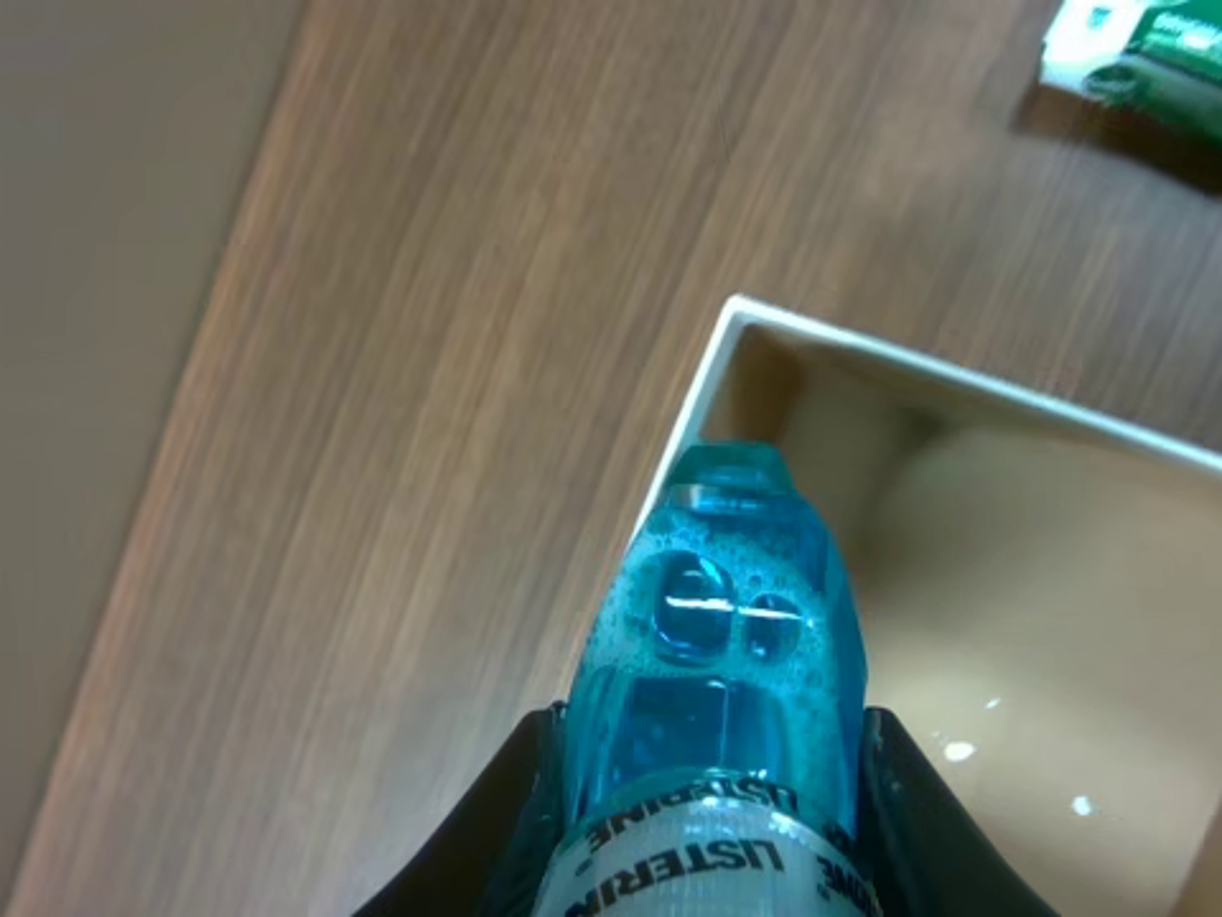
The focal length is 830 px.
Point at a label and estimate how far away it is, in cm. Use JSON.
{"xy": [711, 857], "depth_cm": 7.0}
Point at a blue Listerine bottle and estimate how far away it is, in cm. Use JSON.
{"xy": [711, 729], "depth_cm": 8.3}
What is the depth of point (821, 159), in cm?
31.2
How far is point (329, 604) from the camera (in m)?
0.370
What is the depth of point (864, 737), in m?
0.086
